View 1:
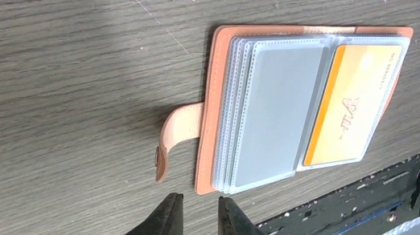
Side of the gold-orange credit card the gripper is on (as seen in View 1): left
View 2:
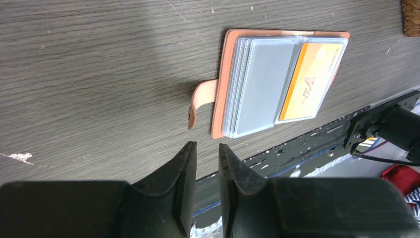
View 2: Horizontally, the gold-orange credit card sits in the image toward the right.
